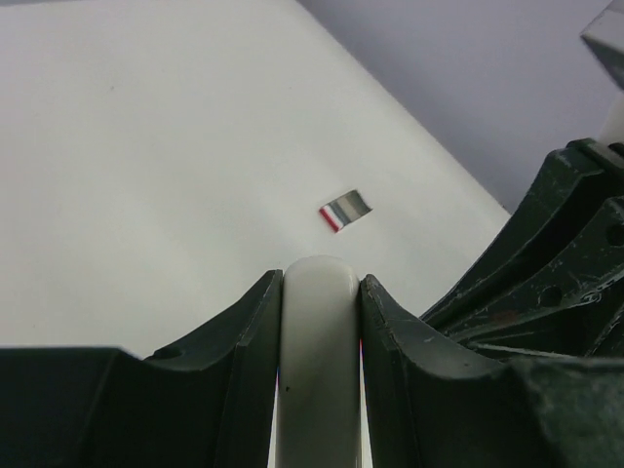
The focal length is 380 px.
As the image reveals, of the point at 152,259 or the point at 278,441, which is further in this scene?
the point at 152,259

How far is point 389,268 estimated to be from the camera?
1.637 feet

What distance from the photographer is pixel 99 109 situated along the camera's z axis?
1.463 feet

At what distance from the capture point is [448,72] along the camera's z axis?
68.3 centimetres

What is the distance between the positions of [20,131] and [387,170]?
0.467 m

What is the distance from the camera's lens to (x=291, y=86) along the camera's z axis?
60.8 centimetres

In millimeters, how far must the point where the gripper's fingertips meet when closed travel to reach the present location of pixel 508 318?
81

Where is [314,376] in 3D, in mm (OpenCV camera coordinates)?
(-1, 46, 122)

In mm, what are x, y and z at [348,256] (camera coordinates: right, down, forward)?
(40, 28, 481)

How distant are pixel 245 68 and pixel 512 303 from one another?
547mm

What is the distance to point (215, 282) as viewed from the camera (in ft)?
1.302

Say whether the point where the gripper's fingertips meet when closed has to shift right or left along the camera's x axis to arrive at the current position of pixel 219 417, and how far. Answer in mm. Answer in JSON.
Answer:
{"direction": "left", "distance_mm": 17}

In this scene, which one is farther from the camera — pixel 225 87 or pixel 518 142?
pixel 518 142

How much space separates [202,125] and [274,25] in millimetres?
303

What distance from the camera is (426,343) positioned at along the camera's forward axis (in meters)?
0.081

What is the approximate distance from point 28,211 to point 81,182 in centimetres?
5.5

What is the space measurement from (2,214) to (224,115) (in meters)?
0.278

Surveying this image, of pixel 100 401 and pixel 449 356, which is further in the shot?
pixel 449 356

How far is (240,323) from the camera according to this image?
94 mm

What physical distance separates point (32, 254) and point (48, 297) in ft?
0.147

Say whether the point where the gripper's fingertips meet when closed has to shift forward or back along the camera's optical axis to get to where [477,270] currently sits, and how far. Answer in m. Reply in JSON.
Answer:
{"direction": "forward", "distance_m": 0.027}

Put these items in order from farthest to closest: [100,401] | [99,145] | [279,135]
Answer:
1. [279,135]
2. [99,145]
3. [100,401]

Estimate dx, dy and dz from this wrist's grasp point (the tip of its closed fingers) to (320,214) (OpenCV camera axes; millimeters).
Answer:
(3, -46, 348)

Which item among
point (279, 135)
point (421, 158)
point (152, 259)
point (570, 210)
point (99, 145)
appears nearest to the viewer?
point (570, 210)

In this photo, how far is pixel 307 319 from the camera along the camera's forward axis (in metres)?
0.129

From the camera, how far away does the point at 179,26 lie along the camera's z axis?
0.576 m

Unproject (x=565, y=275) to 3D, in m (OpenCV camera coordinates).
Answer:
(0.095, 0.016, 0.144)
